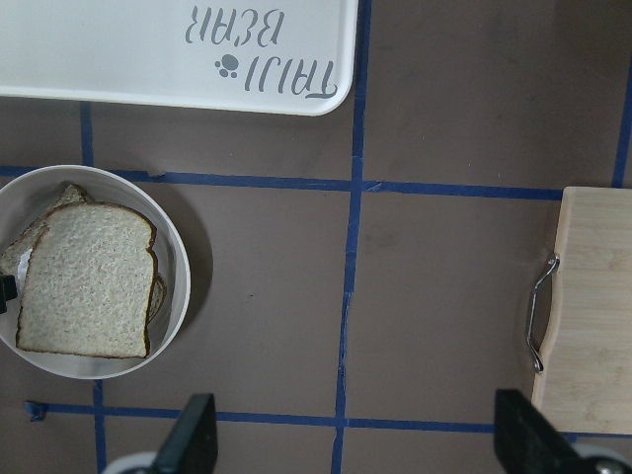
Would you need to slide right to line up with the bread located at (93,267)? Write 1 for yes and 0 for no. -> 0
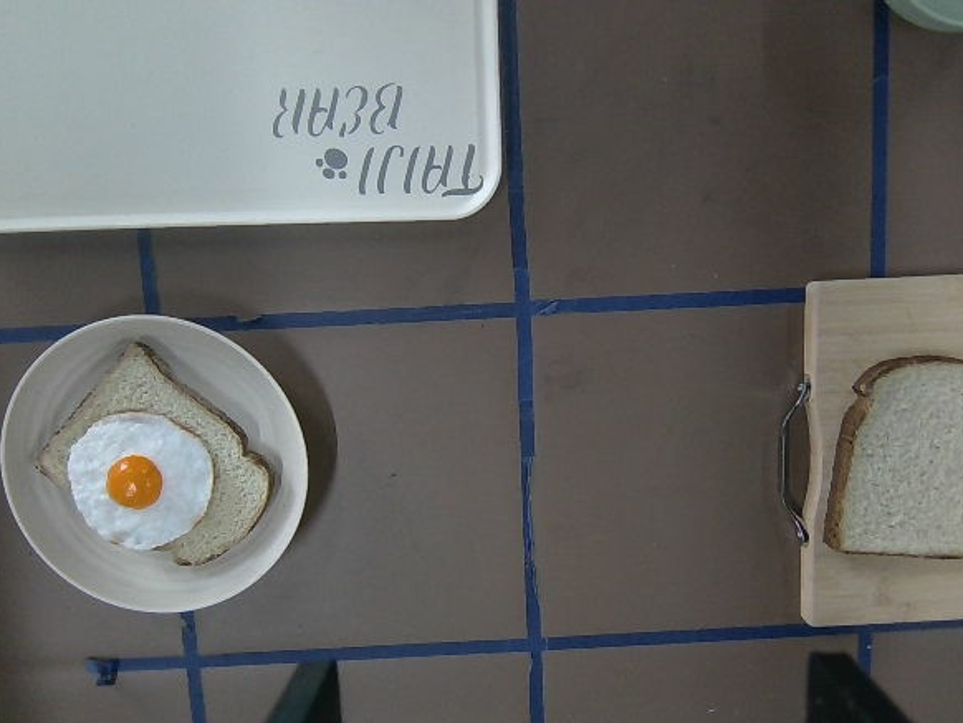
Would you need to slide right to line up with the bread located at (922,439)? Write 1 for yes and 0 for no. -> 1
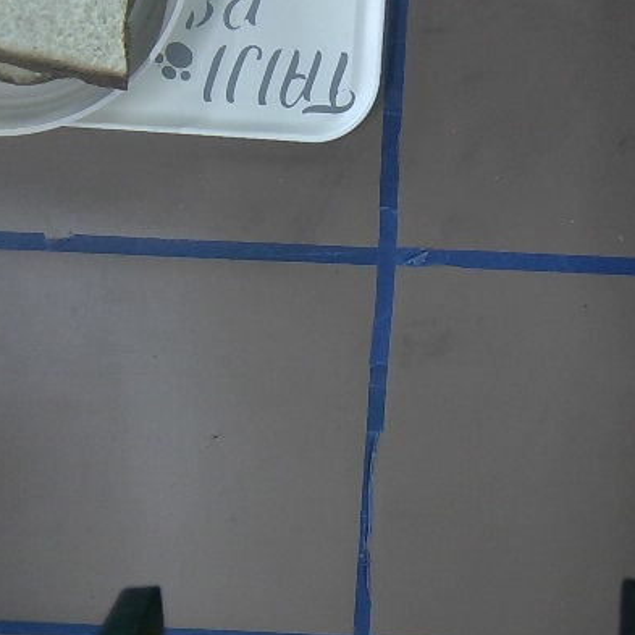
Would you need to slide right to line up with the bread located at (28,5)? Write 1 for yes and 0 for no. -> 0
